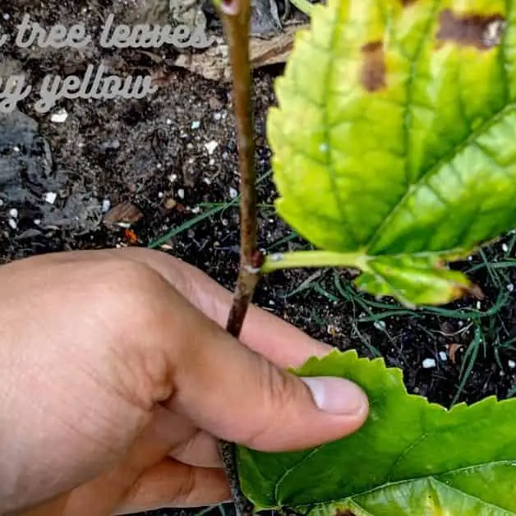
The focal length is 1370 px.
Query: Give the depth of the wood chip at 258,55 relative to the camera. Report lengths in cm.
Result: Approx. 61.3 centimetres
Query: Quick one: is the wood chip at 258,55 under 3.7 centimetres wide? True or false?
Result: True
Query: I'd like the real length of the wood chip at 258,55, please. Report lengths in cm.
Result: Approx. 6.1 centimetres
